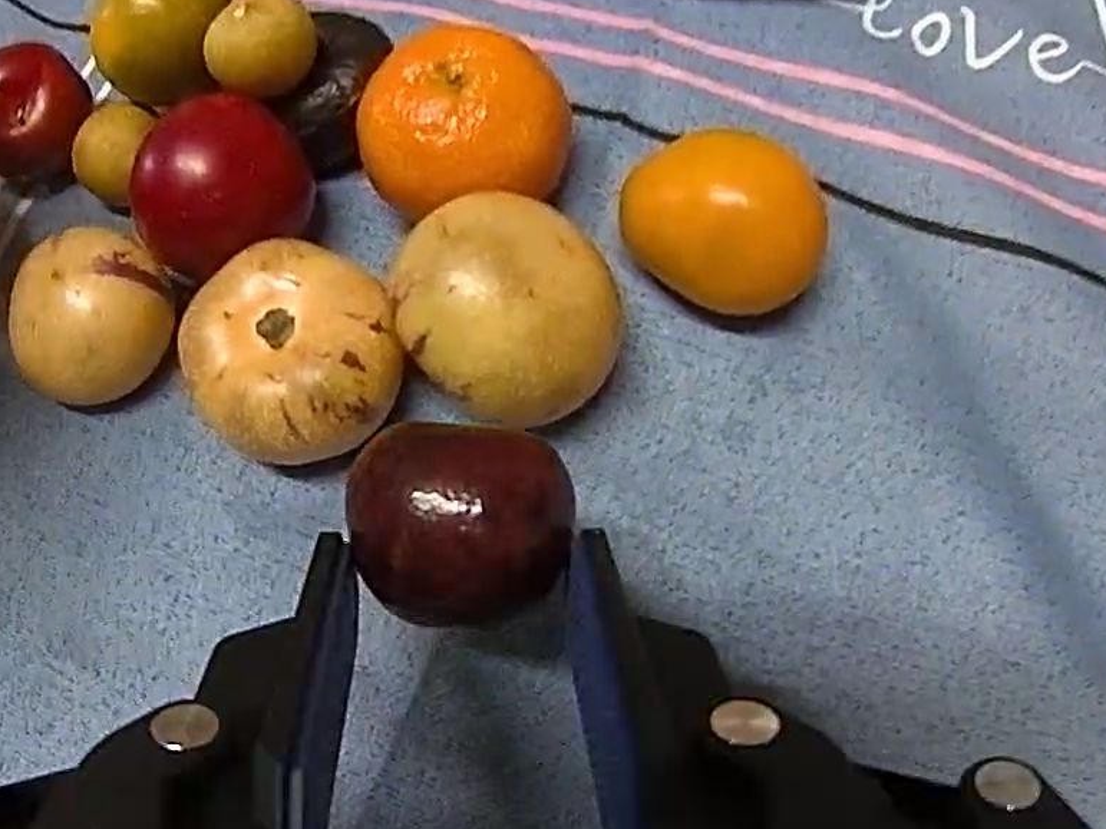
Find the true width of the dark red fruit at (x=459, y=522).
3.2 centimetres

Camera distance of the pale yellow fruit at (x=507, y=309)?
15.1 centimetres

is the pale yellow fruit at (x=507, y=309) thinner than 2.2 centimetres across
no

